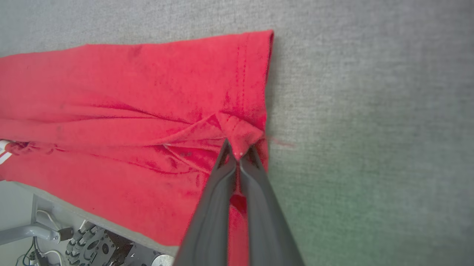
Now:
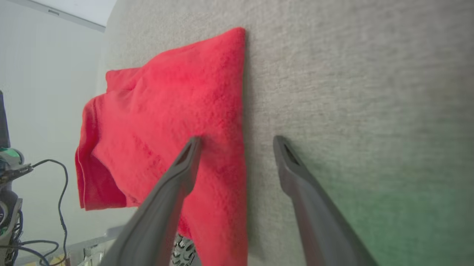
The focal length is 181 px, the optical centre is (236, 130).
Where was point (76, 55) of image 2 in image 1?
out of view
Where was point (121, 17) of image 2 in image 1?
out of view
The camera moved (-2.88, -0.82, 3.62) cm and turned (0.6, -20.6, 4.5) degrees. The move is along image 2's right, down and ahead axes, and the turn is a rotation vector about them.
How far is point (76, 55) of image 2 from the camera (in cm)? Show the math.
In image 1: out of view, so can't triangulate
Estimated depth ≈ 88.3 cm
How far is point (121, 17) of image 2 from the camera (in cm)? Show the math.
In image 1: out of view, so can't triangulate
Estimated depth ≈ 32.1 cm
